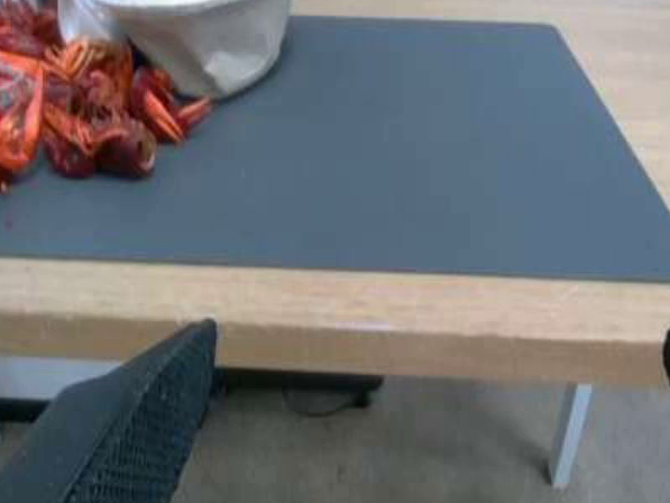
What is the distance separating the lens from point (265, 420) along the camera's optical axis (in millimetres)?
1211

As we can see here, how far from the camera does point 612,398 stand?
3.972 ft

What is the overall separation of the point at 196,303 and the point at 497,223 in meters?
0.16

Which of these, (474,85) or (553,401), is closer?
(474,85)

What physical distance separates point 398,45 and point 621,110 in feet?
0.70

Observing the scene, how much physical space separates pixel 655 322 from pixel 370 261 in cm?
13.2

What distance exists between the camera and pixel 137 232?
0.30 metres

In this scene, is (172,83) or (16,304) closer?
(16,304)

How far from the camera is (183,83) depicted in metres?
0.42

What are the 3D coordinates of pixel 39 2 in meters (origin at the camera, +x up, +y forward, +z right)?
(0.166, 0.532, -0.262)

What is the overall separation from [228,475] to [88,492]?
1102 millimetres

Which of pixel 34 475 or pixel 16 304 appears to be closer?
pixel 34 475

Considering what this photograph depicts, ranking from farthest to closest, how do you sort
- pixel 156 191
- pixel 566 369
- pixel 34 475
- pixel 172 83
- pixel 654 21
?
pixel 654 21 > pixel 172 83 > pixel 156 191 > pixel 566 369 > pixel 34 475

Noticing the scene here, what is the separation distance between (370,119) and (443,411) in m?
0.91

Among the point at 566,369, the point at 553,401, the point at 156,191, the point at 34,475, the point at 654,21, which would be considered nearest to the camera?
the point at 34,475

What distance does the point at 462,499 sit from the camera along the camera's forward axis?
1045 millimetres

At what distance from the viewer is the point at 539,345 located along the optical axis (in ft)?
0.73

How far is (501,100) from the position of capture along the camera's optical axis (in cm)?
41.6

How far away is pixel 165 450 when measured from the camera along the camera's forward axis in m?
0.10

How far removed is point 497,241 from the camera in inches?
10.83

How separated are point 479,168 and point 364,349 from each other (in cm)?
14.4

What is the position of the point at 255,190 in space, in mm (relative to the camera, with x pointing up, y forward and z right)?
(26, 331, -45)

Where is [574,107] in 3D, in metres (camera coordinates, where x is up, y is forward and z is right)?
(0.081, 0.398, 0.180)
